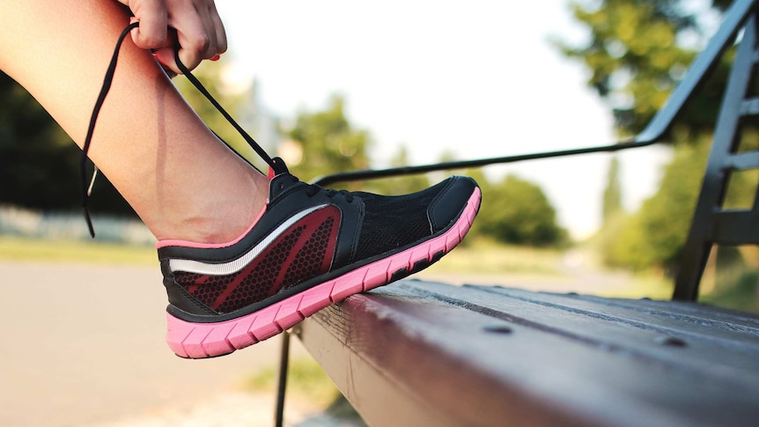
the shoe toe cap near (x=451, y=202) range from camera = 29.6 inches
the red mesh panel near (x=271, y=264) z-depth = 27.8 inches
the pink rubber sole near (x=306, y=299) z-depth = 27.6 inches
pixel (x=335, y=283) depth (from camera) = 27.7 inches
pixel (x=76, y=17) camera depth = 27.2 inches
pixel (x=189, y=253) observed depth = 28.0 inches
